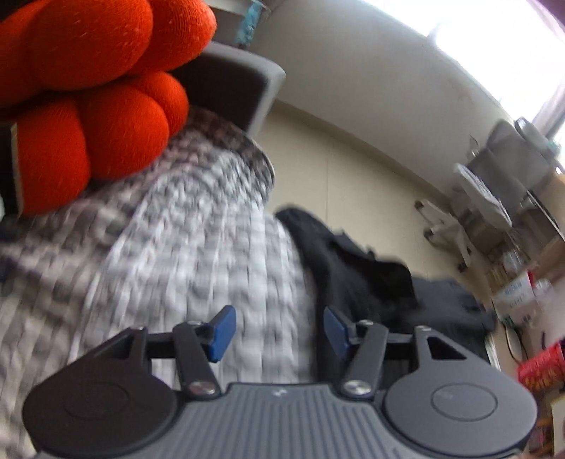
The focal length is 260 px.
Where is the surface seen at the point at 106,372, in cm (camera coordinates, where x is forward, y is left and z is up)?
(6.2, 5.3, -3.8)

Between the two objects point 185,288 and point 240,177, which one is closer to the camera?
point 185,288

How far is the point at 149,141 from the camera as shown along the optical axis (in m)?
0.260

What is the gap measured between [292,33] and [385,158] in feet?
4.116

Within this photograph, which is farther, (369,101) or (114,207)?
(369,101)

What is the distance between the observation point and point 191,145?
1.241 feet

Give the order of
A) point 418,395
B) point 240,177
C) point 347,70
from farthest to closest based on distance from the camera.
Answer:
point 347,70
point 240,177
point 418,395

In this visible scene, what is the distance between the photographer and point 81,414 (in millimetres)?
43

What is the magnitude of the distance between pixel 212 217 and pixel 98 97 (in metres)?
0.212

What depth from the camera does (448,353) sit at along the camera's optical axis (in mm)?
74

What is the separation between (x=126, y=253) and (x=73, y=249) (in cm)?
6.7

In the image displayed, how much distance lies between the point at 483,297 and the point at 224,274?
6.265 ft

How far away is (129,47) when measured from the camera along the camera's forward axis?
0.161 meters

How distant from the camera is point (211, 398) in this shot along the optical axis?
62mm

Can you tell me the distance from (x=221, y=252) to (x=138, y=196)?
121 mm

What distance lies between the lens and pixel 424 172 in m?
2.017

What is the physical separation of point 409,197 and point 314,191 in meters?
0.987

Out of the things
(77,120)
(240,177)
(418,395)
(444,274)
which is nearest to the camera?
(418,395)

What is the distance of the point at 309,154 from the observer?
1.585m

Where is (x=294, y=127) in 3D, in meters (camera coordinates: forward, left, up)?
(1.785, -0.112, 0.878)

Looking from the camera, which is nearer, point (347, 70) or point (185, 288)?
point (185, 288)

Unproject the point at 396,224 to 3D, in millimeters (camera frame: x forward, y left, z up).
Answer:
(1461, -696, 144)

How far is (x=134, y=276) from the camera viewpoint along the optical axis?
0.200 meters
